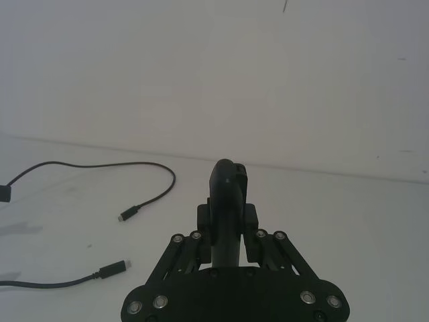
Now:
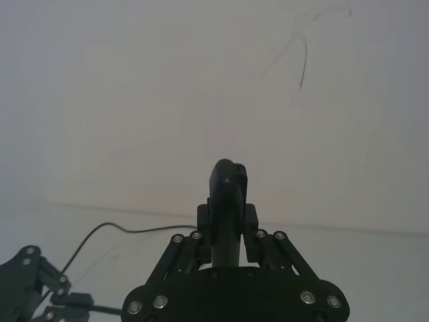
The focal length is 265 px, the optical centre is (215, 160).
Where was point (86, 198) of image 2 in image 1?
[33, 132]
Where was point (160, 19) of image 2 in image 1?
out of view
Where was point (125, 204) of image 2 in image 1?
[78, 140]
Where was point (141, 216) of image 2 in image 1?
[96, 152]
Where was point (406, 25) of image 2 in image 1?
out of view
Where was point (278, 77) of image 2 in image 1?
out of view
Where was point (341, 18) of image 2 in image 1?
out of view
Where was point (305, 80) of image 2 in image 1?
out of view
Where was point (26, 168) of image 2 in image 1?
out of view
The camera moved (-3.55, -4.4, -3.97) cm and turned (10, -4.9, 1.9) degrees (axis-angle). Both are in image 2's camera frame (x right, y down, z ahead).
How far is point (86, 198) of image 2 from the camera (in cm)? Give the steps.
Same point in image 1: (33, 132)
Lens distortion: small
With the camera's turn undone = (33, 132) rotated by (-10, 4.9, -1.9) degrees = (65, 184)
Shift in x = 65 - 86 = -21 px
Pixels from centre = 65 - 215 = -150 px
Depth = (focal length * move right - pixels from centre * move ahead) / shift = (265 * (-3.55) - (-150) * (-3.97)) / (-21) = (-940.75 - 595.5) / (-21) = -1536.25 / (-21) = 73.2 cm
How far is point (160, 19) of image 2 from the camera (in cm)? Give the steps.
Same point in image 1: out of view, so can't triangulate
Estimated depth ≈ 52.8 cm
